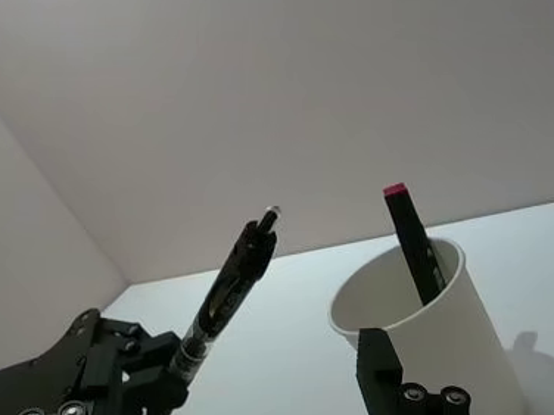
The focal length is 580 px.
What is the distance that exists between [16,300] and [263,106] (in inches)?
20.80

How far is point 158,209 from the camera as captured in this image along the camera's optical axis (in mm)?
892

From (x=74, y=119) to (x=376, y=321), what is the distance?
0.635 meters

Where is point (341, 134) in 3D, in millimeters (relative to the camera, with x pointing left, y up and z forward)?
(-68, 79, 628)

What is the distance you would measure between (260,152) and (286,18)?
181mm

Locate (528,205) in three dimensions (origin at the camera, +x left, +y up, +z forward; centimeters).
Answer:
(-23.5, 0.3, 56.7)

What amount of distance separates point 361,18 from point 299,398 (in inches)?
13.64

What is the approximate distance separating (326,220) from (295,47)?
8.80 inches

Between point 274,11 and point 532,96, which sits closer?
point 532,96

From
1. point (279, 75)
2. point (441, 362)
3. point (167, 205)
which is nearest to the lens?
point (441, 362)

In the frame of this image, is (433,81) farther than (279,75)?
No

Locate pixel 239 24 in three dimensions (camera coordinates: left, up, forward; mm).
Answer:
(40, 194, 603)

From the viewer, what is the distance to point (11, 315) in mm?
882

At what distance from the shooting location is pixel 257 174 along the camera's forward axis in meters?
0.730

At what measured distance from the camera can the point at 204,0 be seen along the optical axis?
0.607 meters

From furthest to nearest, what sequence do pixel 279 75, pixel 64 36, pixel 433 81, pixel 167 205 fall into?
pixel 167 205
pixel 64 36
pixel 279 75
pixel 433 81

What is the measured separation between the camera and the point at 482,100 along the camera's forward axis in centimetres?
52.7

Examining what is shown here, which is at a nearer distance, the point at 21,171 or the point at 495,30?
the point at 495,30

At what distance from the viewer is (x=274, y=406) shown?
0.527 metres

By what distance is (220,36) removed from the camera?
0.626 metres

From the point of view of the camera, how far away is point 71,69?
31.19 inches

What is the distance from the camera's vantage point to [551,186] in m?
0.543

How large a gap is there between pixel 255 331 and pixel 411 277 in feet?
0.935
